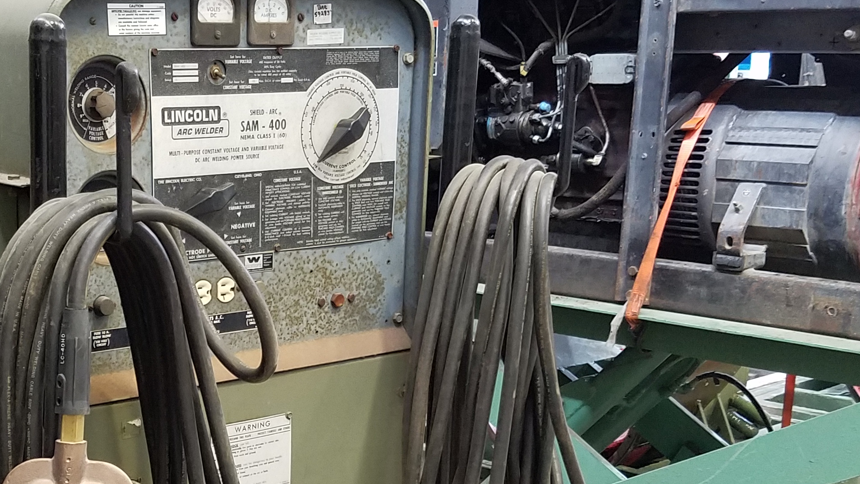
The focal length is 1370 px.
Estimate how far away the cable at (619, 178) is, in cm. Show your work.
Edges: (558, 219), (703, 93)
Actual span ≈ 44.4 cm
Span in pixels = √((703 − 558)² + (219 − 93)²) = 192 px
Distance from the camera = focal length × actual span / span in pixels = 1370 × 44.4 / 192 = 316.8 cm
